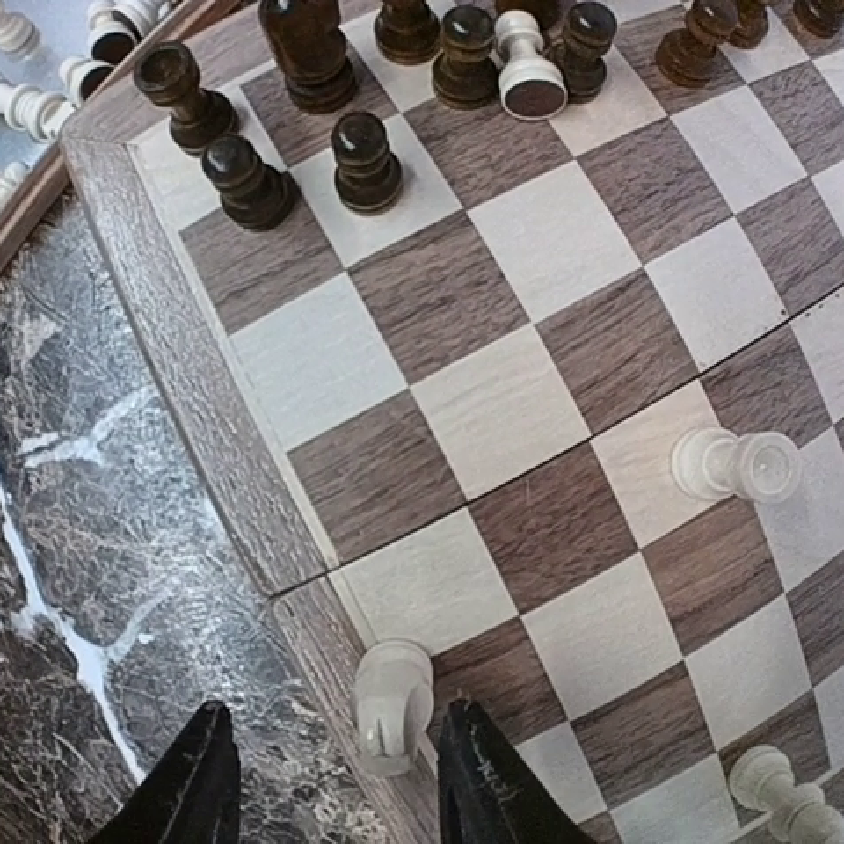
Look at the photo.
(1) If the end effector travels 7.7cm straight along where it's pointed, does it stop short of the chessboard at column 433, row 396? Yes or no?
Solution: No
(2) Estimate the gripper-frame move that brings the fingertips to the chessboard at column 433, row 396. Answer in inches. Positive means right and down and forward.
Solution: [0.8, -1.5, 2.2]
